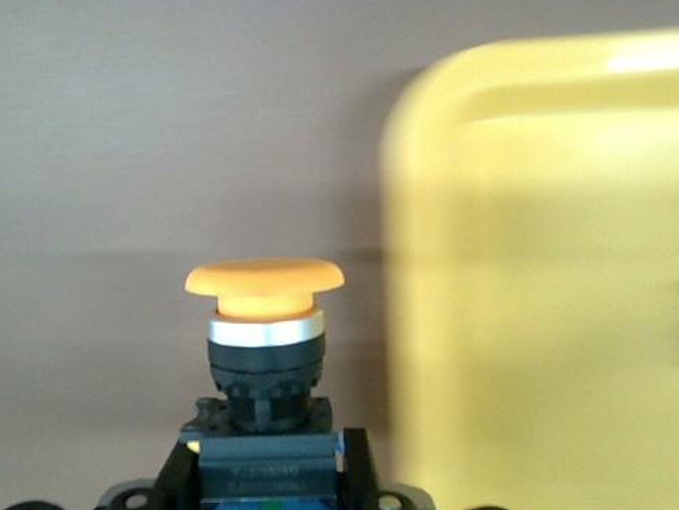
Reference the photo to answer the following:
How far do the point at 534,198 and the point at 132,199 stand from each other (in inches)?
6.54

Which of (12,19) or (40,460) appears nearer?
(12,19)

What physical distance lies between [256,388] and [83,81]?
0.161m

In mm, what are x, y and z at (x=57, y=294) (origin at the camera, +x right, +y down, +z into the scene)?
(-122, 17, 232)

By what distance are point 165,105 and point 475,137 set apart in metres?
0.126

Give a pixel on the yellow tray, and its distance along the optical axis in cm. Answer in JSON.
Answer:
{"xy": [568, 340], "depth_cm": 23.9}

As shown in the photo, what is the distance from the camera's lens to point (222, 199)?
22.6cm

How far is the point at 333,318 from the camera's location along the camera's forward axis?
23.5 centimetres

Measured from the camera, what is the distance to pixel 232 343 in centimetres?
12.5

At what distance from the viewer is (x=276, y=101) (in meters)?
0.220

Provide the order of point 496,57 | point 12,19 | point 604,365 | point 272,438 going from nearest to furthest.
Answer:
point 272,438 → point 496,57 → point 12,19 → point 604,365

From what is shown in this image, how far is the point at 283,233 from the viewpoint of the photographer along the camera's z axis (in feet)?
0.751

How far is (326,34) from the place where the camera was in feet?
0.709

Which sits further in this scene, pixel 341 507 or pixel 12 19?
pixel 12 19

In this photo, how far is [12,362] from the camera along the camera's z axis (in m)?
0.237

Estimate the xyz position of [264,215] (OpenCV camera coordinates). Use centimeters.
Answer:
(-3.1, -1.7, 22.8)

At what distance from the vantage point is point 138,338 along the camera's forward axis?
0.236m

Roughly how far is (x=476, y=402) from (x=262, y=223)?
0.121 meters
